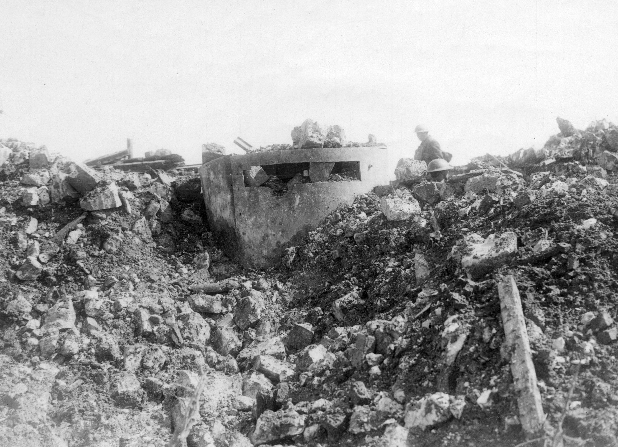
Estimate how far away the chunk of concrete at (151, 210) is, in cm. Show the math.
Endpoints: (156, 201), (147, 218)
True size ≈ 27.2 cm
Apparent size = √((156 − 147)² + (218 − 201)²) = 19 px
Focal length ≈ 490 px
Depth = focal length × true size ÷ apparent size = 490 × 27.2 ÷ 19 = 701.5 cm
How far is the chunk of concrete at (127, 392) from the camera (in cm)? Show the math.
Endpoints: (127, 371), (127, 408)
True size ≈ 33.0 cm
Apparent size = 408 − 371 = 37 px
Depth = focal length × true size ÷ apparent size = 490 × 33.0 ÷ 37 = 437.0 cm
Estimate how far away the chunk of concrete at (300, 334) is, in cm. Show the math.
Endpoints: (287, 336), (314, 336)
True size ≈ 27.8 cm
Apparent size = 314 − 287 = 27 px
Depth = focal length × true size ÷ apparent size = 490 × 27.8 ÷ 27 = 504.5 cm
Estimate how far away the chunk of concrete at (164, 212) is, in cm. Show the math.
Endpoints: (164, 199), (164, 222)
True size ≈ 33.4 cm
Apparent size = 222 − 199 = 23 px
Depth = focal length × true size ÷ apparent size = 490 × 33.4 ÷ 23 = 711.6 cm
